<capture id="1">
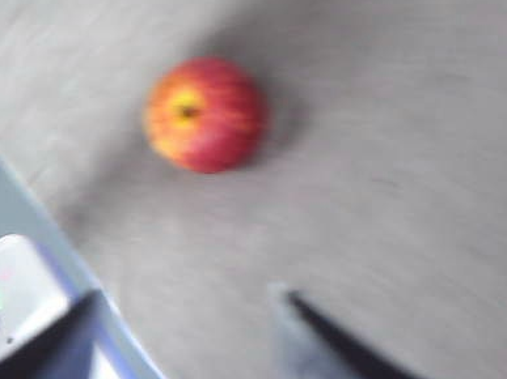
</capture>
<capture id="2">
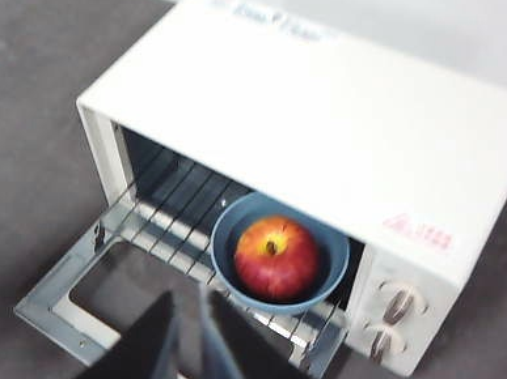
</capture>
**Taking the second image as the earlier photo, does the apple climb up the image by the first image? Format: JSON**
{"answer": "yes"}

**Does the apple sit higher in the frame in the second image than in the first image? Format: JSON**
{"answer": "no"}

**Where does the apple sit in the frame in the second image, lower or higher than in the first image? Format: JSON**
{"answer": "lower"}

